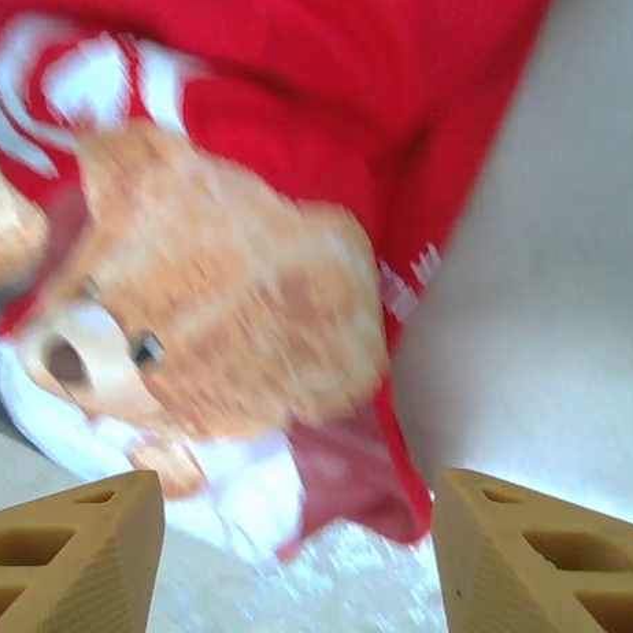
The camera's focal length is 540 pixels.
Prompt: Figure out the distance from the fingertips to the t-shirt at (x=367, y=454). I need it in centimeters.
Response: About 4.7 cm

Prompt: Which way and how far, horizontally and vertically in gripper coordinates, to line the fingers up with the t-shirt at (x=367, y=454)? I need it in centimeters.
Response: 1.7 cm to the right / 2.4 cm down

